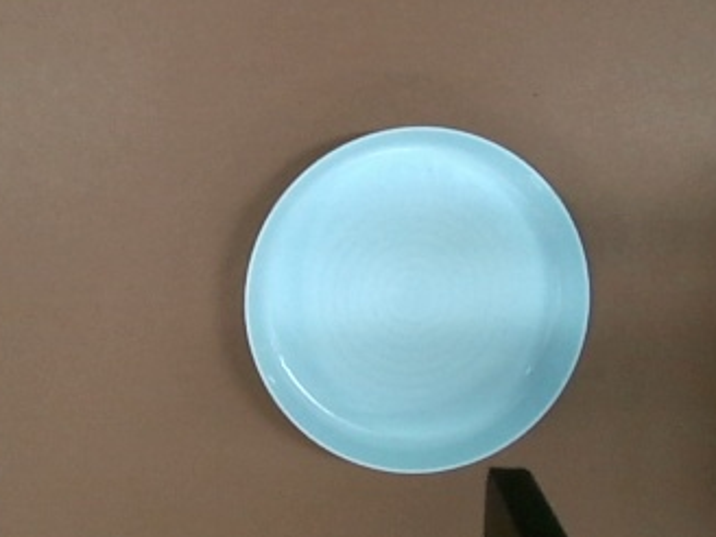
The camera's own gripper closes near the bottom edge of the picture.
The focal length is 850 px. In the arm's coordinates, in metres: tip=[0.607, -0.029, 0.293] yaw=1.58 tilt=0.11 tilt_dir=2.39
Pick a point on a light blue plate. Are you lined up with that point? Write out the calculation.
Light blue plate: at (415, 306)
Spot straight below the gripper: (231, 304)
Error right in the image ~ 0.101 m
Error up in the image ~ -0.004 m
Image right, in the arm's axes = (cos(yaw), sin(yaw)) = (cos(1.58), sin(1.58)) = (-0.009, 1.000)
Image up, in the arm's axes = (-sin(yaw), cos(yaw)) = (-1.000, -0.009)
Move = error right * image right + error up * image up = 0.101 * (-0.009, 1.000) + (-0.004) * (-1.000, -0.009) = (0.003, 0.101) m
Goal = tip + move = (0.607, -0.029) + (0.003, 0.101) = (0.610, 0.072) m
Distance to move = sqrt(0.003**2 + 0.101**2) = 0.101 m
Lined up (within 0.02 m)? 0.101 >= 0.02, so no
